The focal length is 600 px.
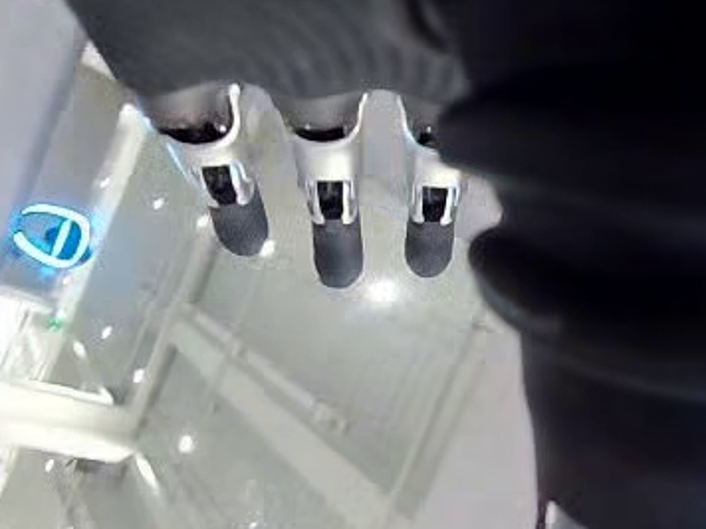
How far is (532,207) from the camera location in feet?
0.220

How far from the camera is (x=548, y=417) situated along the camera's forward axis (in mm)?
74

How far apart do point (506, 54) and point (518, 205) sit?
1.6 centimetres

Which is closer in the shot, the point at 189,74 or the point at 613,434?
the point at 613,434

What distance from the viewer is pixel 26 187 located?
1.675ft

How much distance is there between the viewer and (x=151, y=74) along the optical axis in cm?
11.6

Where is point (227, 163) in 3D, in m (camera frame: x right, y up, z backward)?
(-0.032, 0.025, -0.164)

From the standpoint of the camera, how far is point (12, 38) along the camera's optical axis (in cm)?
48.9

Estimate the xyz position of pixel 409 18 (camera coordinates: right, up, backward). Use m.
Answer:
(0.007, 0.030, -0.079)

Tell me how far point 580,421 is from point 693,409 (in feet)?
0.042

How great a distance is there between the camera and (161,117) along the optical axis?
0.136 meters

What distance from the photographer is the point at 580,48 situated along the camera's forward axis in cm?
5.8

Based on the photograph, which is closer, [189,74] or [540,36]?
[540,36]

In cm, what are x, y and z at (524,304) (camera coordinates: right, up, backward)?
(2.1, -0.5, -7.0)

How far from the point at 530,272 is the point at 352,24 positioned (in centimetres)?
4.2

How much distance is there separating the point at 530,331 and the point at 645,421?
0.017m

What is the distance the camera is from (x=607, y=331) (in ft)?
0.202

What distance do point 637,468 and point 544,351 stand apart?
0.017 metres

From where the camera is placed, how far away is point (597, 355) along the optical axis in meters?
0.063
